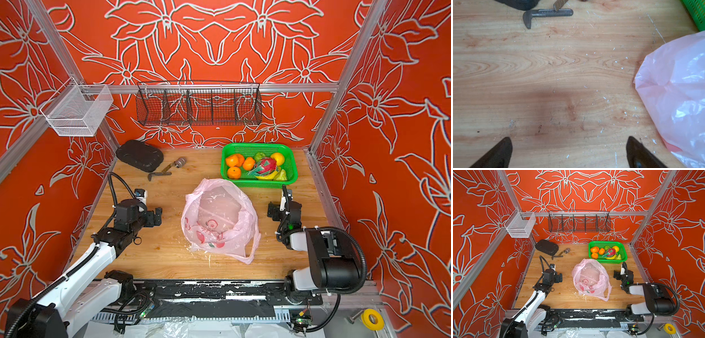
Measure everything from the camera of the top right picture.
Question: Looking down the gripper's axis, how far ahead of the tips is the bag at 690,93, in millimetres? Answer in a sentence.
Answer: The forward offset of the bag at 690,93 from the gripper's fingertips along the gripper's axis is 57 millimetres.

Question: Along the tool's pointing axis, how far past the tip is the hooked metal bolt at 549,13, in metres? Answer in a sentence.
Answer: For the fingertips to be even with the hooked metal bolt at 549,13, the arm must advance 0.263 metres.

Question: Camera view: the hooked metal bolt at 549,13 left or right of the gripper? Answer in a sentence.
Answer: To grasp the hooked metal bolt at 549,13, the jaws have to slide left.

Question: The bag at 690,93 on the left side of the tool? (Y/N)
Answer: N

